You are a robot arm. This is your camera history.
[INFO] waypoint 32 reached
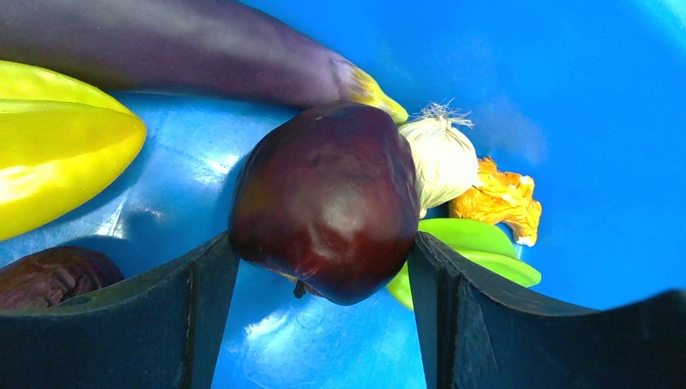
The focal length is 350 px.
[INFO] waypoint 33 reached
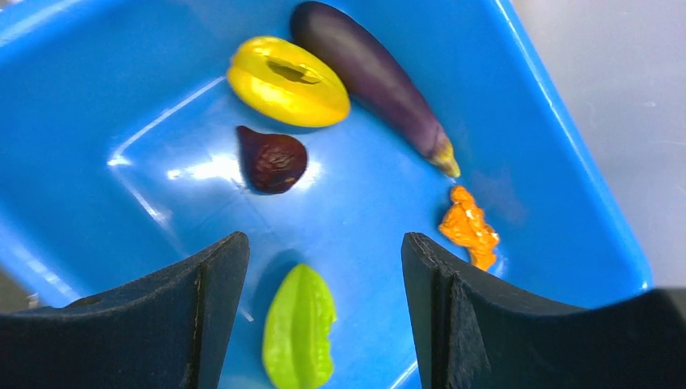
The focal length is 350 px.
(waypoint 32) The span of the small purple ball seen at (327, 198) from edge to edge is 2.7 inches.
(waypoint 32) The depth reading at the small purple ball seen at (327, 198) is 4.5 inches.
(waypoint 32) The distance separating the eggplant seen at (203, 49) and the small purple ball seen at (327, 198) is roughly 2.9 inches.
